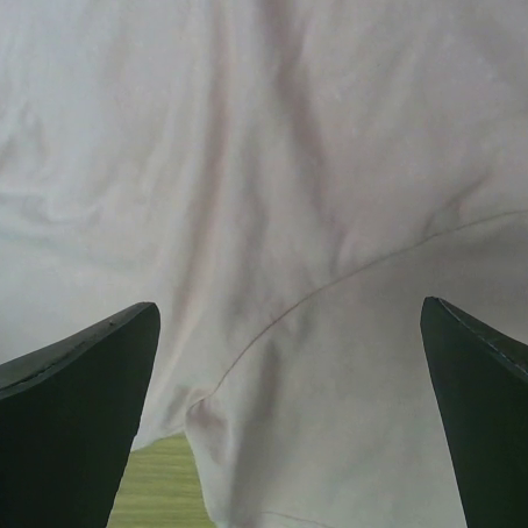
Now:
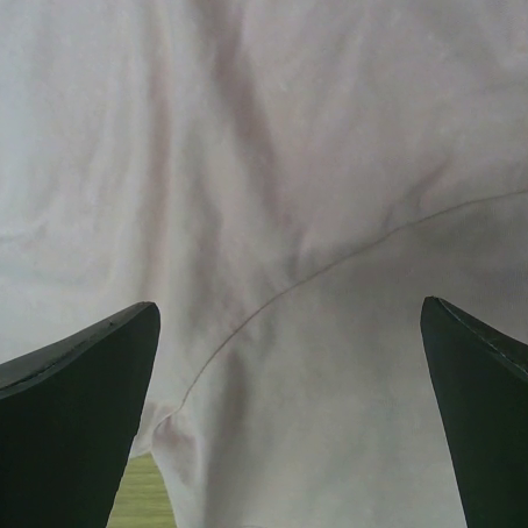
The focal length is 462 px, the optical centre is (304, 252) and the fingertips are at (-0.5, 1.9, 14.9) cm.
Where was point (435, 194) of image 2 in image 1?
[474, 204]
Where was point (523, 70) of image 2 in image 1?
out of view
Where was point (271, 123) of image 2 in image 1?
[324, 130]
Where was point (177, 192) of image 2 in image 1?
[231, 189]
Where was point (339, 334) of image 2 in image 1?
[372, 330]
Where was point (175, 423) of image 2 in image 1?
[208, 406]
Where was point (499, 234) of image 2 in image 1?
out of view
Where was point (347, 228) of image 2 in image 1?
[388, 231]
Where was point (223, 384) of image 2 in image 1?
[259, 371]
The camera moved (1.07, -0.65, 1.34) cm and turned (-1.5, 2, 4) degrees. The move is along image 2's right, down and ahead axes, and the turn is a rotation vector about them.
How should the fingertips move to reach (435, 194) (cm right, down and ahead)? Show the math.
Match in image 1: (474, 204)
Lens distortion: small
Without the rotation = (474, 204) rotated by (1.5, -2, -4) degrees = (452, 181)
Shift in x = 452 − 435 = 17 px
Pixels from centre = 452 − 304 = 148 px
Depth = (focal length × move right − pixels from centre × move ahead) ÷ shift = (462 × 1.07 − 148 × 1.34) ÷ 17 = (494.34 − 198.32) ÷ 17 = 296.02 ÷ 17 = 17.4 cm
Right of the camera = (x − centre x) × depth ÷ focal length = (435 − 304) × 17.4 ÷ 462 = 4.9 cm
Down from the camera = (y − centre y) × depth ÷ focal length = (194 − 252) × 17.4 ÷ 462 = -2.2 cm
From the fingertips = (right, down, depth) − fingertips = (4.9, -2.2, 17.4) − (-0.5, 1.9, 14.9) = (5.4, -4.1, 2.5) cm
Would closing now pinch that exact spot? no
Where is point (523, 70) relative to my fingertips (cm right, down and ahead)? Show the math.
Match in image 1: out of view, so can't triangulate
Depth by eye ≈ 14.7 cm
Right of the camera ≈ 7.1 cm
Down from the camera ≈ -5.9 cm
From the fingertips = (right, down, depth) − fingertips = (7.1, -5.9, 14.7) − (-0.5, 1.9, 14.9) = (7.6, -7.8, -0.2) cm
Would closing now pinch that exact spot? no
